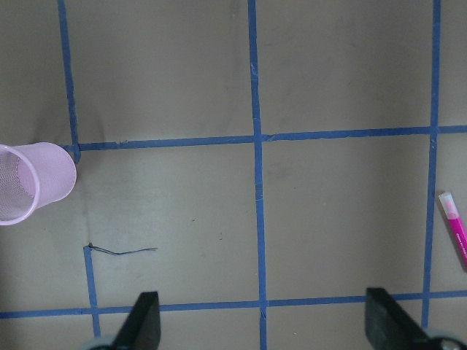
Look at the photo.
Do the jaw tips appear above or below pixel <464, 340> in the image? above
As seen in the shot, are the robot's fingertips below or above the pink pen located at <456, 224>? below
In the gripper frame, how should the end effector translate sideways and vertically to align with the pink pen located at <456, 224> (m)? right by 0.292 meters and down by 0.044 meters
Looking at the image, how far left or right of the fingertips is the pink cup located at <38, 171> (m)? left by 0.228 meters
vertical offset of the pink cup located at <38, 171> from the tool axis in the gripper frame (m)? up by 0.038 meters
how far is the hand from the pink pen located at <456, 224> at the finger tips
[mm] approx. 423 millimeters
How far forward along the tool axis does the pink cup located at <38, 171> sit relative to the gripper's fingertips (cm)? approx. 21.5 centimeters
